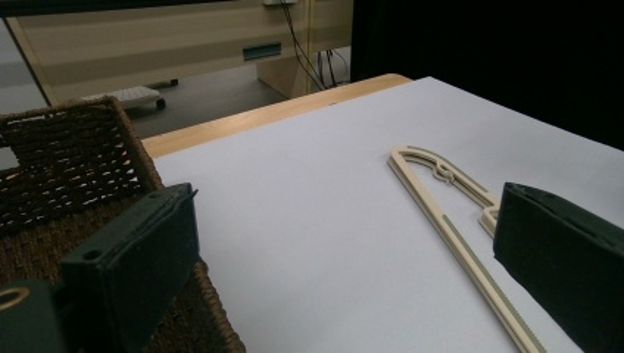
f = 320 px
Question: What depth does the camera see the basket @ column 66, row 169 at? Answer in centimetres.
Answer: In this image, the depth of the basket @ column 66, row 169 is roughly 32.0 centimetres.

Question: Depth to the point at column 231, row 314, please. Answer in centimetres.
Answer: From where the picture was taken, the point at column 231, row 314 is about 26.5 centimetres away.

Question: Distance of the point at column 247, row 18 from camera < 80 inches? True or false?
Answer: true

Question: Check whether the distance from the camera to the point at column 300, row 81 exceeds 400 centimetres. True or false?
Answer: false

